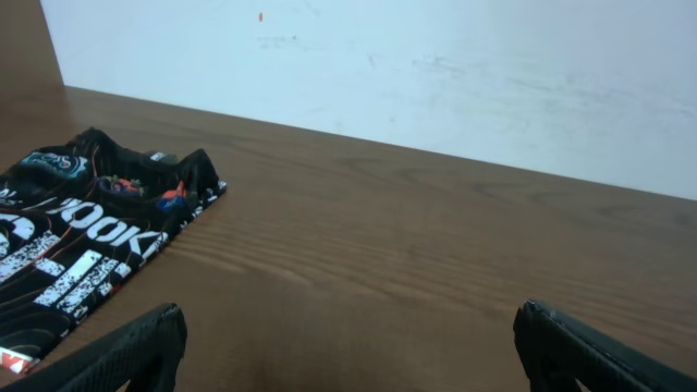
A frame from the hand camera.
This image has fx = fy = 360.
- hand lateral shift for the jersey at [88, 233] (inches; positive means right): -8.8
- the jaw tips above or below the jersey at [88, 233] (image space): below
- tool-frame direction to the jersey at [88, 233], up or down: down
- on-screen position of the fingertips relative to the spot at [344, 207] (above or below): below
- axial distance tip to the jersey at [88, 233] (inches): 7.2
